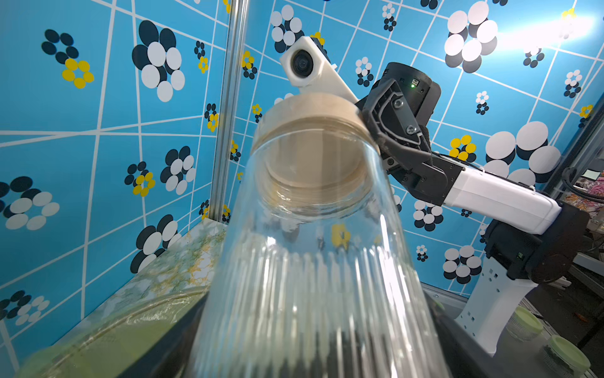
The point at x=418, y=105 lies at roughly 24cm from the camera.
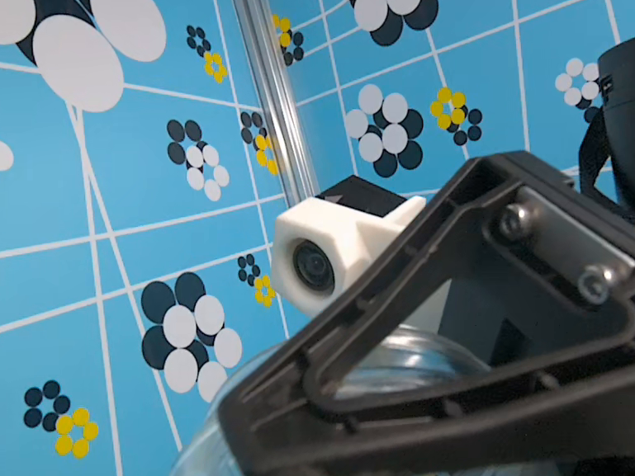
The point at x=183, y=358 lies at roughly 59cm from the camera.
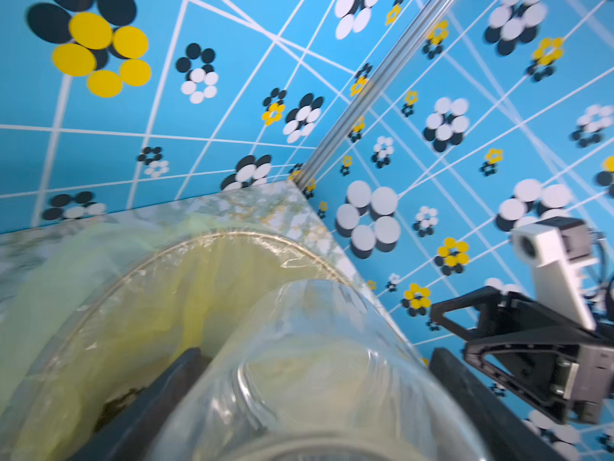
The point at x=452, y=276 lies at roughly 69cm from the camera.
